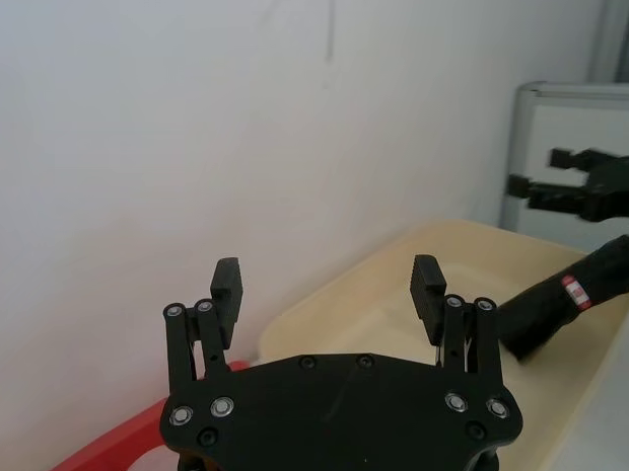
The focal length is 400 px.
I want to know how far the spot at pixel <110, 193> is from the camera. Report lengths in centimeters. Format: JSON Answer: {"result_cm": 30.4}
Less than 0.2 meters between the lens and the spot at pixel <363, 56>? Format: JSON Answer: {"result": false}
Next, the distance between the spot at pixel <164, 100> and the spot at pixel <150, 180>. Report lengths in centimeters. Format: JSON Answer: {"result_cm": 6.5}
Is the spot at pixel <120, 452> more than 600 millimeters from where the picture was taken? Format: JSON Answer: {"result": false}
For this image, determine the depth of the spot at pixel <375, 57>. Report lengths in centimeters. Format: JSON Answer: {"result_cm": 46.9}
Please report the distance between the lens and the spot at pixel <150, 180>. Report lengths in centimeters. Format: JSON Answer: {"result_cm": 32.4}
